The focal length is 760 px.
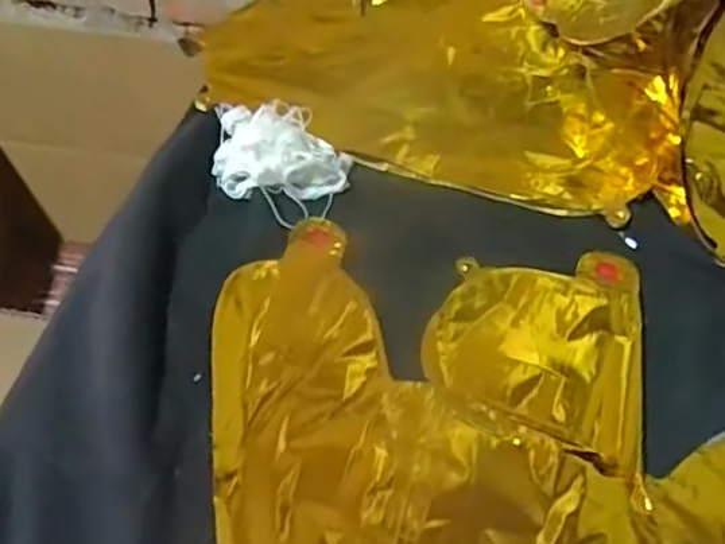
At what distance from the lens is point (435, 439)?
1.451ft

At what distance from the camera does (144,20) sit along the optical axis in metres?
1.031

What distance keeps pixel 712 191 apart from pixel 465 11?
248 mm

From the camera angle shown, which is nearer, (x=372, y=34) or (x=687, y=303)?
(x=687, y=303)

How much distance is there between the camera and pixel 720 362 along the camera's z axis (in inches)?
18.46

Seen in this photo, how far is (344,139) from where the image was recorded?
1.981 feet

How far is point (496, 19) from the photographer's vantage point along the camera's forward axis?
63.1 cm

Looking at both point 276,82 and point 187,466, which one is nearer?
point 187,466

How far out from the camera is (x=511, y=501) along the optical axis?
42.8cm

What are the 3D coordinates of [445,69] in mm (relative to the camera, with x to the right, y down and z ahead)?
(67, -165, 618)

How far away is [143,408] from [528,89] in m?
0.382

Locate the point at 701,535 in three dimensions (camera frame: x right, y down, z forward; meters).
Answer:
(0.182, 0.141, 0.407)

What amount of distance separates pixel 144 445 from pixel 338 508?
11.2 cm

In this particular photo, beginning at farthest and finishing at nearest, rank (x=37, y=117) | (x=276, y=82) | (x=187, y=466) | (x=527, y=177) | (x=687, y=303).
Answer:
(x=37, y=117) → (x=276, y=82) → (x=527, y=177) → (x=687, y=303) → (x=187, y=466)

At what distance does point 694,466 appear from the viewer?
432mm

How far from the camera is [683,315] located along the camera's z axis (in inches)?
19.28

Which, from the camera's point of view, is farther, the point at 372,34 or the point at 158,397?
the point at 372,34

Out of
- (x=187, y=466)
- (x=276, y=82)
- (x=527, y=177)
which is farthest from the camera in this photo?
(x=276, y=82)

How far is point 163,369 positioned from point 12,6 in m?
0.849

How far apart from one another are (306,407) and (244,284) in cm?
9.0

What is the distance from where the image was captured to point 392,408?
45.3cm

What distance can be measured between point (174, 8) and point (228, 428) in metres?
0.748

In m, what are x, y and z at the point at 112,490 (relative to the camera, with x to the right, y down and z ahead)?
(-0.131, 0.115, 0.398)
